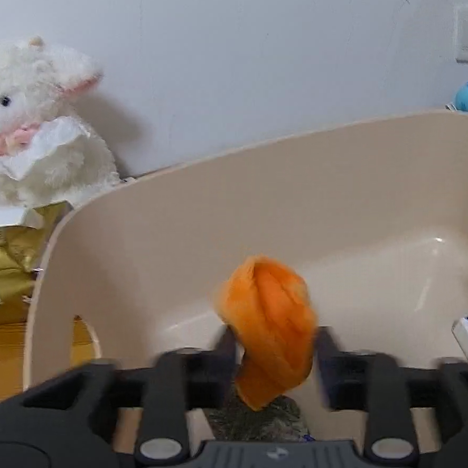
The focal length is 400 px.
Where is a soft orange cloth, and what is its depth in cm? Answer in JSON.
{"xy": [263, 301], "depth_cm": 15.1}
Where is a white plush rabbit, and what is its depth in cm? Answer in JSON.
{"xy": [40, 153], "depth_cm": 31.5}
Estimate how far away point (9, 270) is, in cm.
28.5
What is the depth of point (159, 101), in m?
0.457
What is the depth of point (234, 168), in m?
0.243
